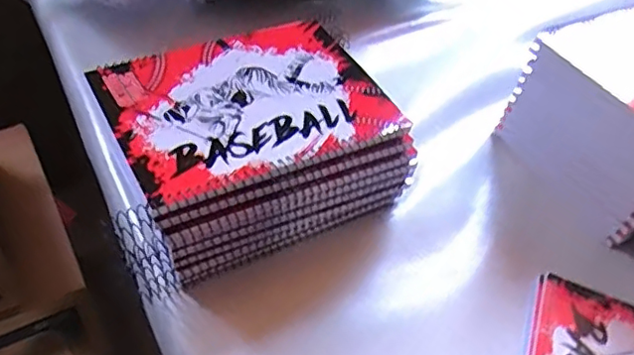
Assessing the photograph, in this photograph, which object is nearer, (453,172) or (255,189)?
(255,189)

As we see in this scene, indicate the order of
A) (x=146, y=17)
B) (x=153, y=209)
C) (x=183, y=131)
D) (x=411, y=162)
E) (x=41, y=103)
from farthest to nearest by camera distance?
(x=41, y=103) → (x=146, y=17) → (x=411, y=162) → (x=183, y=131) → (x=153, y=209)

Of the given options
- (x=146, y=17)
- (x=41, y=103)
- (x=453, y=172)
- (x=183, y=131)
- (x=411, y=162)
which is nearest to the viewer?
(x=183, y=131)

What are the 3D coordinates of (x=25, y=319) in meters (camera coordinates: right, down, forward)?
(-0.423, 0.207, 0.855)

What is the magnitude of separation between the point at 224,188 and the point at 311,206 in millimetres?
76

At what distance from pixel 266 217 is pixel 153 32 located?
362 mm

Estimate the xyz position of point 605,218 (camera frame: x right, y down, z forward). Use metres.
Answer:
(0.243, 0.035, 0.497)

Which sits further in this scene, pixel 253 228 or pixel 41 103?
pixel 41 103

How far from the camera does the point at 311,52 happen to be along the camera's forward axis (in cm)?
47.7

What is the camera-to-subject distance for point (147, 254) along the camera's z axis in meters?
0.384

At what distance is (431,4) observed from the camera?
2.308ft

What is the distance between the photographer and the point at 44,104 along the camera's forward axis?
1215mm

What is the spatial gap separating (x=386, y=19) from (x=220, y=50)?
282 mm

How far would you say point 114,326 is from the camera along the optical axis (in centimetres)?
98.2

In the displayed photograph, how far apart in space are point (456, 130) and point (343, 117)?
0.571ft

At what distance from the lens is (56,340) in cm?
91.3

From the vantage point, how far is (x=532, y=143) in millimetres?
529

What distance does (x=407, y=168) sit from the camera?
45.1 centimetres

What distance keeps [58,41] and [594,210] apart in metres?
0.545

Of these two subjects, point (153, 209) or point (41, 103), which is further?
point (41, 103)

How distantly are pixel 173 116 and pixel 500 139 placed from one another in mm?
309

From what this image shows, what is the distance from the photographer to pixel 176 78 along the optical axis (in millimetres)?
438

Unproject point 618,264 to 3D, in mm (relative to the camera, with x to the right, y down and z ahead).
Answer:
(250, 72, 489)
